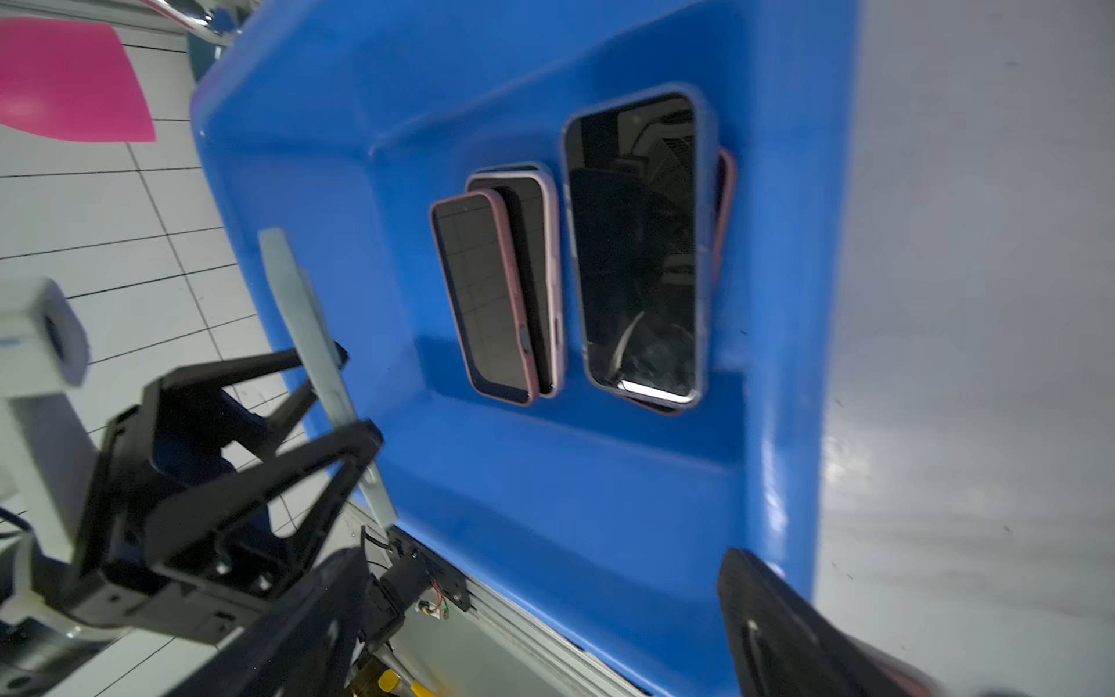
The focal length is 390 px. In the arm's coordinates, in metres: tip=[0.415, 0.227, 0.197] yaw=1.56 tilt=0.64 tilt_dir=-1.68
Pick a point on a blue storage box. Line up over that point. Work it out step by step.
Blue storage box: pixel (590, 502)
Going straight down, the gripper lands at: (731, 340)
Error right in the image ≈ -0.057 m
Error up in the image ≈ -0.107 m
Image right, in the arm's axes = (cos(yaw), sin(yaw)) = (cos(1.56), sin(1.56)) = (0.011, 1.000)
Image up, in the arm's axes = (-sin(yaw), cos(yaw)) = (-1.000, 0.011)
Move = error right · image right + error up · image up = -0.057 · (0.011, 1.000) + (-0.107) · (-1.000, 0.011) = (0.106, -0.058) m
Target = tip + move = (0.415, 0.227) + (0.106, -0.058) = (0.521, 0.169) m
Length of the move = √(0.106² + (-0.058)²) = 0.121 m
Lined up to begin with (within 0.02 m)? 0.121 ≥ 0.02, so no
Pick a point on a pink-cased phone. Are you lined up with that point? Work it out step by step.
Pink-cased phone: pixel (505, 395)
Going straight down, the gripper lands at: (731, 340)
Error right in the image ≈ -0.151 m
Error up in the image ≈ -0.073 m
Image right, in the arm's axes = (cos(yaw), sin(yaw)) = (cos(1.56), sin(1.56)) = (0.011, 1.000)
Image up, in the arm's axes = (-sin(yaw), cos(yaw)) = (-1.000, 0.011)
Move = error right · image right + error up · image up = -0.151 · (0.011, 1.000) + (-0.073) · (-1.000, 0.011) = (0.071, -0.152) m
Target = tip + move = (0.415, 0.227) + (0.071, -0.152) = (0.486, 0.075) m
Length of the move = √(0.071² + (-0.152)²) = 0.168 m
Lined up (within 0.02 m)? 0.168 ≥ 0.02, so no
